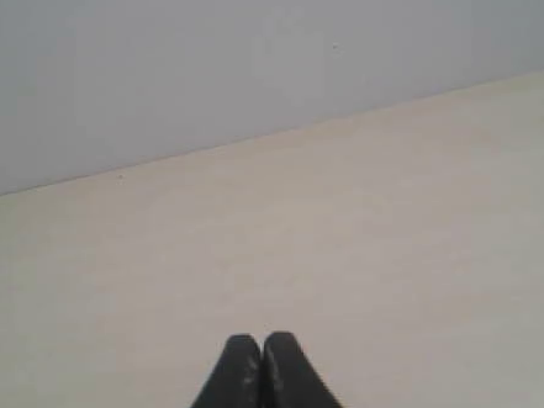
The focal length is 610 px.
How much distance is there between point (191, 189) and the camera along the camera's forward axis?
607mm

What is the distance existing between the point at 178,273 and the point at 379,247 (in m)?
0.160

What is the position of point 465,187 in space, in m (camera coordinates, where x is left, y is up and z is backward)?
(-0.159, 0.013, -0.509)

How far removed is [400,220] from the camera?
1.602 feet

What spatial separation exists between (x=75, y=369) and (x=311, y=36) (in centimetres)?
39.2

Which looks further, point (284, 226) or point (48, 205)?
point (48, 205)

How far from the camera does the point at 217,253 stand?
500 millimetres

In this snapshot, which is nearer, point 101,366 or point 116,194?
point 101,366

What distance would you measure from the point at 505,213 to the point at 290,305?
0.180 metres

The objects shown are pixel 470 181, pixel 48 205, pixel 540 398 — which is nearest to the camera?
pixel 540 398

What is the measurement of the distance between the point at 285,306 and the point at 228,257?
0.277ft

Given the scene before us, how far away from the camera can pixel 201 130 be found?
2.195ft

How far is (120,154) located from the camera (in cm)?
67.7

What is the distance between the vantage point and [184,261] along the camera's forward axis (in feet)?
1.638

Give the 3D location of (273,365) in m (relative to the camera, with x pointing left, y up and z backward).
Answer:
(0.000, -0.027, -0.101)

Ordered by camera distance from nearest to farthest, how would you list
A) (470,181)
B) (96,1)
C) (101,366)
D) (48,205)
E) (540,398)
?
(540,398), (101,366), (470,181), (96,1), (48,205)

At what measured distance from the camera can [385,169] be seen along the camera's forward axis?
0.561 m

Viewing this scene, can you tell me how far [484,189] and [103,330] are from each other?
31.9 centimetres

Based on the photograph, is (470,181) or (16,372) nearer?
(16,372)

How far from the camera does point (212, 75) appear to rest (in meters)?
0.636

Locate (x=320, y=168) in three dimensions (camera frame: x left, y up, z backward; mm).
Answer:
(-46, 35, -589)

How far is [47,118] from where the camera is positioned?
2.122 feet

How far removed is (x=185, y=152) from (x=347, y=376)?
0.385m
